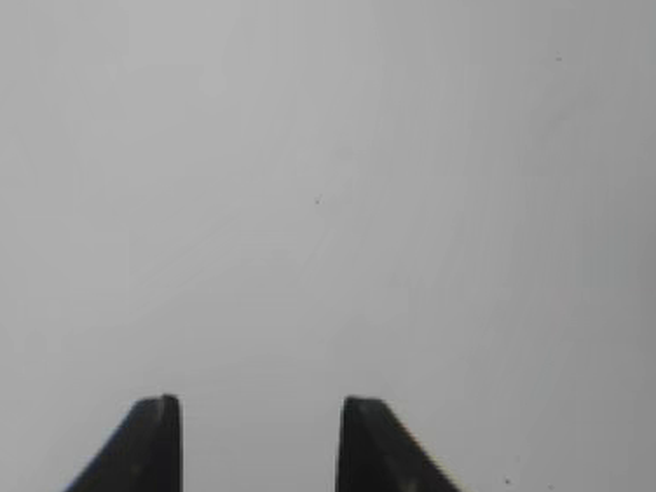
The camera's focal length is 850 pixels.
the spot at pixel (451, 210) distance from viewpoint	19.1 in
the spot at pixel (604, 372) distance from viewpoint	16.8 in
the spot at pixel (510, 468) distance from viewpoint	15.2 in
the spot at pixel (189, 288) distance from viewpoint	16.9 in
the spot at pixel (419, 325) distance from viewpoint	17.0 in
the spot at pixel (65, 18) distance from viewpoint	22.3 in
